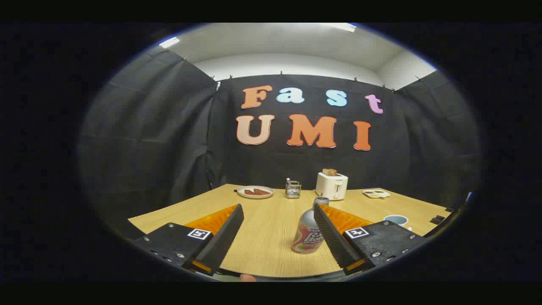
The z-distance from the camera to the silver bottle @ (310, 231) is 21 cm.
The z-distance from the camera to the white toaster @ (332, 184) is 59 cm.
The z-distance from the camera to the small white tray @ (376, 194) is 62 cm.
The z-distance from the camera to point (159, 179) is 64 cm.
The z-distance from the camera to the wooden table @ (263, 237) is 31 cm.
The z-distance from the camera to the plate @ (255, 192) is 75 cm.
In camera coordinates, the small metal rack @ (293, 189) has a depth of 67 cm.
